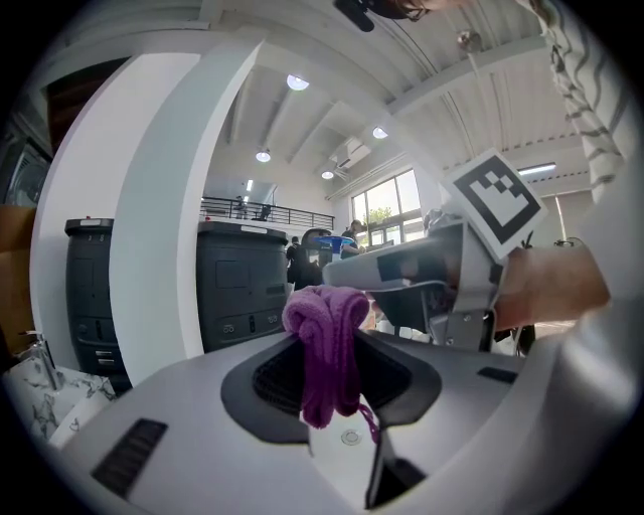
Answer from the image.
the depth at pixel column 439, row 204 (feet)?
12.5 feet.
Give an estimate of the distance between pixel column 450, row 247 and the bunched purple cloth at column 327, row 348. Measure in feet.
0.3 feet.
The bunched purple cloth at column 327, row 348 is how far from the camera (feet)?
0.3 feet.
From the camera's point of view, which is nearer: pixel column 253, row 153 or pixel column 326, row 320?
Pixel column 326, row 320.
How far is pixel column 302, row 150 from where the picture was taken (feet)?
17.2 feet.
